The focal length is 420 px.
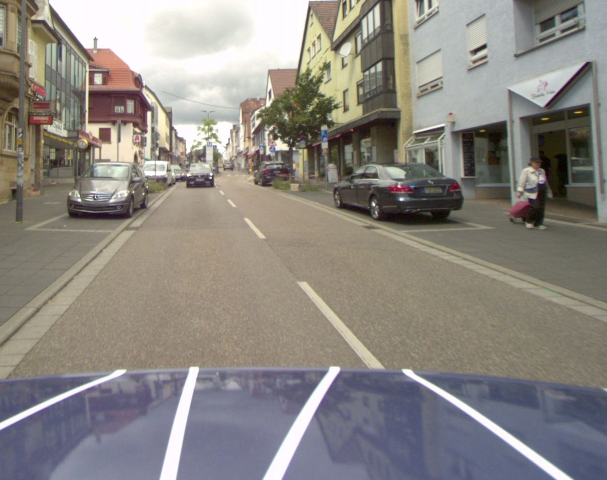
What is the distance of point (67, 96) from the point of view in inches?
997

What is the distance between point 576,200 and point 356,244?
26.5 ft

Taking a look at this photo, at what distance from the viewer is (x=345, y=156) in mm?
27408

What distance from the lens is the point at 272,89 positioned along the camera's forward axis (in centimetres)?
4978

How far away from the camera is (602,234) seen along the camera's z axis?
10.5 meters

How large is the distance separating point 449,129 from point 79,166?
2345 centimetres

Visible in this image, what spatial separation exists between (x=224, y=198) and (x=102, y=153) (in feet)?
71.7

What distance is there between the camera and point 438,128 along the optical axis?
1765 centimetres

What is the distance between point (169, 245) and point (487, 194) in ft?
40.0

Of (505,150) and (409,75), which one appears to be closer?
(505,150)

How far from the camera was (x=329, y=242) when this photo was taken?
915 centimetres

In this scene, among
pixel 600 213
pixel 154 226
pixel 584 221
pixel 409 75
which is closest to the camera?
pixel 154 226

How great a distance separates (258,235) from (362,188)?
400cm

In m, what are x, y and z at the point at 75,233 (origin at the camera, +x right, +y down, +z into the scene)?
(-5.31, -0.06, 8.90)

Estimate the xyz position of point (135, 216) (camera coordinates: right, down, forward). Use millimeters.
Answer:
(-5097, -606, 11897)

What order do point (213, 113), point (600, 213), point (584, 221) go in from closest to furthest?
point (600, 213) → point (584, 221) → point (213, 113)

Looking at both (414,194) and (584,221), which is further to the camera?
(584,221)

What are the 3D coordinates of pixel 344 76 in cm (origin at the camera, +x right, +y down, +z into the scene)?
(238, -1015, 2598)

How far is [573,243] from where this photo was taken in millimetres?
9634

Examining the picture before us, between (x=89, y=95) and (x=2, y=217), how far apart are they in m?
26.1

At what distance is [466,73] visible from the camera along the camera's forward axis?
586 inches

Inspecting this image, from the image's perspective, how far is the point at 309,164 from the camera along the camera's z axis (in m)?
35.1

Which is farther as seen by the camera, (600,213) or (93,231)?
(600,213)
